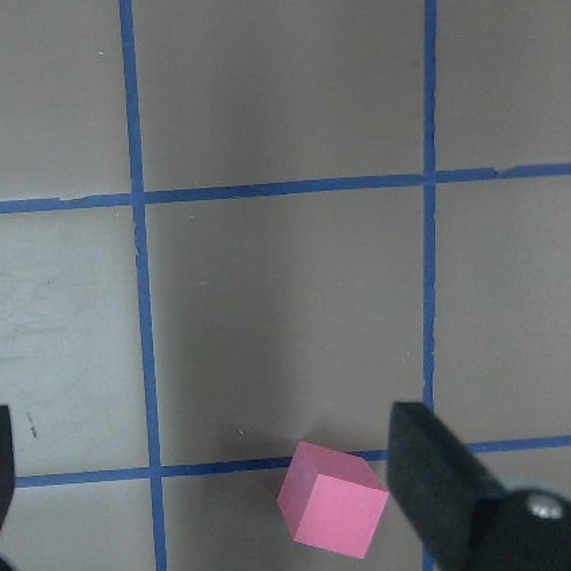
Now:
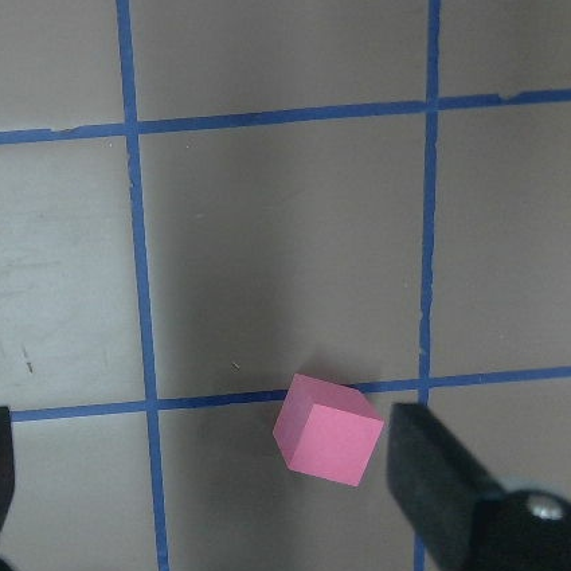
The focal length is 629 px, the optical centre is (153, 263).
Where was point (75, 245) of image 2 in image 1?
[82, 311]
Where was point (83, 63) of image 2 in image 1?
[92, 137]
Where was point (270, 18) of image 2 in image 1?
[272, 95]
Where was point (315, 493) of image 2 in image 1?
[320, 564]
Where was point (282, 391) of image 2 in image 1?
[286, 458]
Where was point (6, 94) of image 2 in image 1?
[17, 165]
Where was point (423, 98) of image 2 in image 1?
[421, 172]
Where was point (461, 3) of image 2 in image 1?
[455, 82]
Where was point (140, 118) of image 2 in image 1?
[146, 189]
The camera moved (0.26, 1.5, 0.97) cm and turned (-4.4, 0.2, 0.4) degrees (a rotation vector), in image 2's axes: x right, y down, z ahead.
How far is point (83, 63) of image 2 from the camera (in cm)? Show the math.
In image 1: (92, 137)
Lens distortion: small
With the camera's turn undone = (92, 137) rotated by (4.4, -0.2, -0.4) degrees = (88, 86)
Disparity in y = 86 − 63 = 23 px
Pixels from centre = 86 − 263 = -177 px
Depth = (focal length × move down − pixels from centre × move ahead) ÷ disparity = (629 × 1.5 − (-177) × 0.97) ÷ 23 = (943.5 − (-171.69)) ÷ 23 = 1115.19 ÷ 23 = 48.5 cm
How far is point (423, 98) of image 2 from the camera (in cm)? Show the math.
In image 1: (421, 172)
Lens distortion: small
With the camera's turn undone = (421, 172) rotated by (4.4, -0.2, -0.4) degrees = (421, 120)
Disparity in y = 120 − 98 = 22 px
Pixels from centre = 120 − 263 = -143 px
Depth = (focal length × move down − pixels from centre × move ahead) ÷ disparity = (629 × 1.5 − (-143) × 0.97) ÷ 22 = (943.5 − (-138.71)) ÷ 22 = 1082.21 ÷ 22 = 49.2 cm
